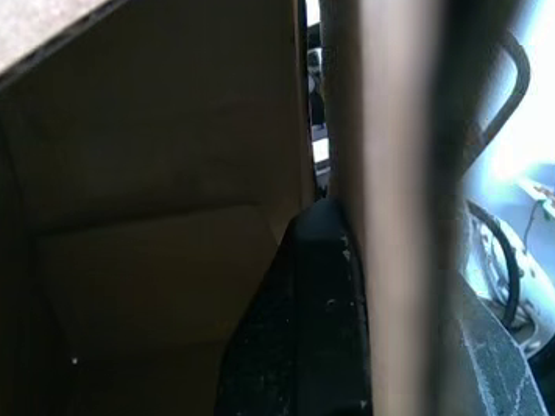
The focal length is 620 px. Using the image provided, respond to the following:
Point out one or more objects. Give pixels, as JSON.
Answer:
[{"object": "open box", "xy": [131, 109]}]

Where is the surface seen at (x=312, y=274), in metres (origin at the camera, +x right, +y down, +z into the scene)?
(0.004, 0.008, 0.074)

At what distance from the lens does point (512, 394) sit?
0.215 ft

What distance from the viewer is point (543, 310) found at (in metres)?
0.300

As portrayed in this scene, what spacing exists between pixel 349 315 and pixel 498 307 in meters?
0.246

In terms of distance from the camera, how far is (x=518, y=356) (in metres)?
0.069

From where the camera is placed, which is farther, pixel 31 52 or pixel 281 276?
pixel 281 276

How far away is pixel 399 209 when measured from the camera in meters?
0.065

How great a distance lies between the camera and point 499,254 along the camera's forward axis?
0.297 meters

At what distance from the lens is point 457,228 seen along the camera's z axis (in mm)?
61

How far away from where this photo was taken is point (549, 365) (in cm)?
30.1

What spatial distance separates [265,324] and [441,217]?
0.023 metres

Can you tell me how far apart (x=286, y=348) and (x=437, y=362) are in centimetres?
1.6

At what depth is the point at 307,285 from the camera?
0.237 ft

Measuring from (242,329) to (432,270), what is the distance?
2.2 cm

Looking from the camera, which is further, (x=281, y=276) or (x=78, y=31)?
(x=281, y=276)

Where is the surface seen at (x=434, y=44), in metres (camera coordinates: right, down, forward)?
(0.015, -0.016, 0.057)
